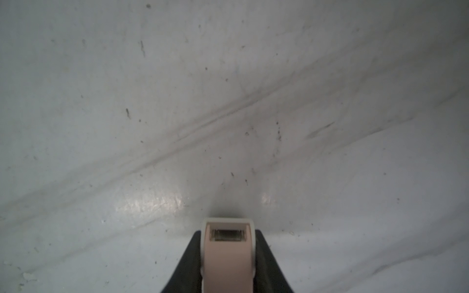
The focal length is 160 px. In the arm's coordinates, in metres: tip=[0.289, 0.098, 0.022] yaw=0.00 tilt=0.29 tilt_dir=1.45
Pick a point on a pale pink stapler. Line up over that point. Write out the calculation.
Pale pink stapler: at (229, 255)
Going straight down, the gripper lands at: (228, 239)
Offset right in the picture ≈ -0.001 m
Offset up in the picture ≈ 0.005 m (as if seen from straight overhead; perspective puts the point's pixel below the landing spot)
Picture right, in the arm's axes = (cos(yaw), sin(yaw)) = (cos(0.00), sin(0.00)) = (1.000, 0.000)
Picture up, in the arm's axes = (-sin(yaw), cos(yaw)) = (0.000, 1.000)
Move = offset right × picture right + offset up × picture up = -0.001 × (1.000, 0.000) + 0.005 × (0.000, 1.000) = (-0.001, 0.005) m
Goal = tip + move = (0.289, 0.098) + (-0.001, 0.005) = (0.288, 0.103) m
Length of the move = √((-0.001)² + 0.005²) = 0.005 m
Already lined up (within 0.02 m)? 0.005 < 0.02, so yes
